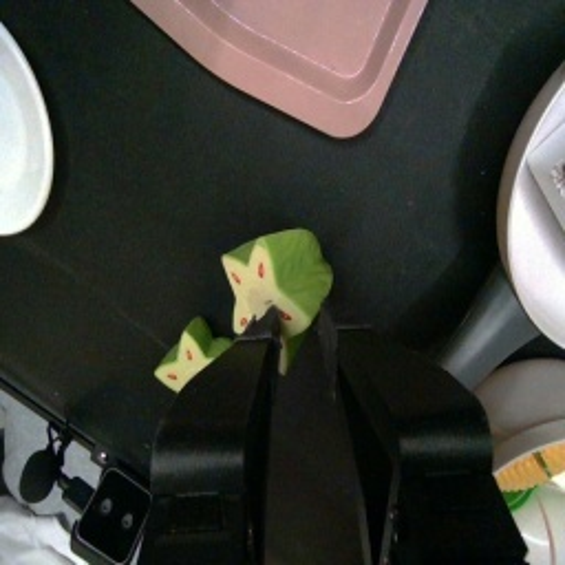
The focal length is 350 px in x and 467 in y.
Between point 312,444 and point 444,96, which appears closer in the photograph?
point 444,96

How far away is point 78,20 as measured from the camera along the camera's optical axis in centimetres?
17.2

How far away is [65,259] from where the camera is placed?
219 mm

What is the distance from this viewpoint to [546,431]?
150 millimetres

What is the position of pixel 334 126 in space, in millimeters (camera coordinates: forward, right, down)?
(160, 23, -53)

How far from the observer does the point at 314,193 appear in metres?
0.179

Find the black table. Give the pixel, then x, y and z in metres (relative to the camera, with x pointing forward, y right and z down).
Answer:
(133,265), at (0.212, -0.093, -0.007)

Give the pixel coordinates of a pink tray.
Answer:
[307, 56]

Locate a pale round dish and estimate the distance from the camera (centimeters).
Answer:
(539, 210), 14.0 centimeters

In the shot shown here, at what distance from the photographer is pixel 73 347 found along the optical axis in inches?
9.56

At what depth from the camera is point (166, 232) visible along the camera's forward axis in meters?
0.201

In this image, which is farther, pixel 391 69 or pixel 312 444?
pixel 312 444

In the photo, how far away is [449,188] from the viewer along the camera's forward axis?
169 mm

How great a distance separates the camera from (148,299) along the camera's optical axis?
0.218 m

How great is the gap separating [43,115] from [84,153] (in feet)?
0.076

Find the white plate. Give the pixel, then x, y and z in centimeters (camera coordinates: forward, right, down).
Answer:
[18,129], at (19.2, -14.8, -6.4)

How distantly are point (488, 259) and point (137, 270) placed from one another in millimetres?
198

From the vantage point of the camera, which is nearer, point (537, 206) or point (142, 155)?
point (537, 206)

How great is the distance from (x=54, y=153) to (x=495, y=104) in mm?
230

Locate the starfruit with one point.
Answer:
(283, 281)

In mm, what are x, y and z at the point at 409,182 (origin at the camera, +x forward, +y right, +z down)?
(170, 62, -36)
